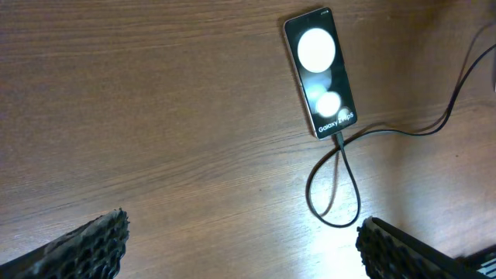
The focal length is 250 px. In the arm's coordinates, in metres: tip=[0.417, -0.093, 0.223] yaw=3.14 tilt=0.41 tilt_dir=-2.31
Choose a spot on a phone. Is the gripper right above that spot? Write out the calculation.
Phone: at (311, 33)
Spot straight below the gripper: (196, 138)
Error right in the image ≈ 0.147 m
Error up in the image ≈ 0.132 m
Image right, in the arm's axes = (cos(yaw), sin(yaw)) = (cos(3.14), sin(3.14)) = (-1.000, 0.002)
Image up, in the arm's axes = (-sin(yaw), cos(yaw)) = (-0.002, -1.000)
Move = error right × image right + error up × image up = 0.147 × (-1.000, 0.002) + 0.132 × (-0.002, -1.000) = (-0.147, -0.132) m
Target = tip + move = (0.417, -0.093) + (-0.147, -0.132) = (0.270, -0.225) m
Distance to move = √((-0.147)² + (-0.132)²) = 0.198 m
Lined up (within 0.02 m)? 0.198 ≥ 0.02, so no
